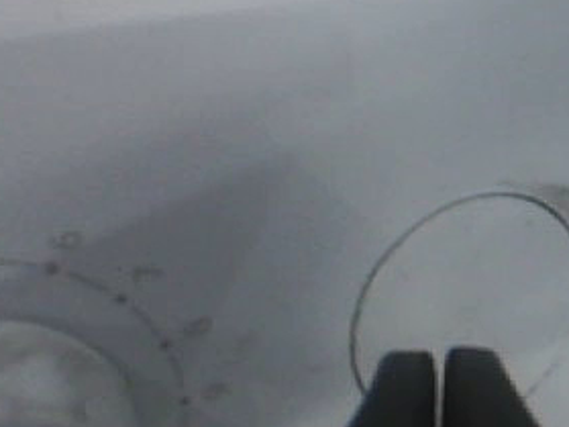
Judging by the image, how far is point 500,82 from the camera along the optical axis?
12.3 centimetres

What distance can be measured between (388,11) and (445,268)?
0.116 feet

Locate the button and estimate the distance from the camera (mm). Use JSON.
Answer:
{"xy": [480, 268], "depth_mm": 133}

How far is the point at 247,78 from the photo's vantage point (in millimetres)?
112

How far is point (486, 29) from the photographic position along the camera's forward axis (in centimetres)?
11.9

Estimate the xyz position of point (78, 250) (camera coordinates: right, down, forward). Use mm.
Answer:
(-22, 4, 113)

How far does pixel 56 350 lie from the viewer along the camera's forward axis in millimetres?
110

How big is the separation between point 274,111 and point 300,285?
0.022 metres

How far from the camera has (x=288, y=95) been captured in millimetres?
114

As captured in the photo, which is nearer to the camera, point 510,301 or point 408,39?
point 408,39

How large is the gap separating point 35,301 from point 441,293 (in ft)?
0.163

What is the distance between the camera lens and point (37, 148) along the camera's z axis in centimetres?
10.8

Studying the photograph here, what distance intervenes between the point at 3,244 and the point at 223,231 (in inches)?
0.90

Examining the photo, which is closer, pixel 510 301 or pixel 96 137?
pixel 96 137

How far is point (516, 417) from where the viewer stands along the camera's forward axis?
9.9 cm

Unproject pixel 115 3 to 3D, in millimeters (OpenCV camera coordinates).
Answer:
(-18, -22, 111)

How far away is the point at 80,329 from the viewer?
11.7 cm
